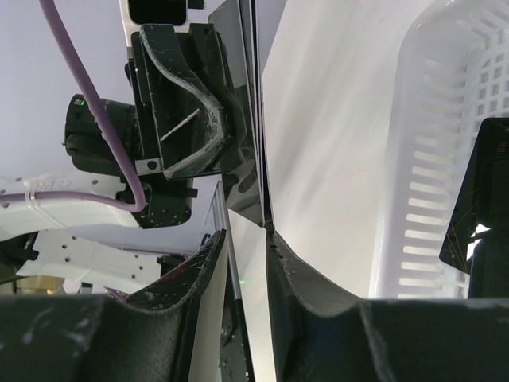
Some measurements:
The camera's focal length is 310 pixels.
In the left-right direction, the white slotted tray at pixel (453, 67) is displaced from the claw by 12.7 centimetres right.
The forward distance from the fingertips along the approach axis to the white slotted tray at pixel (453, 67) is 10.2 centimetres.
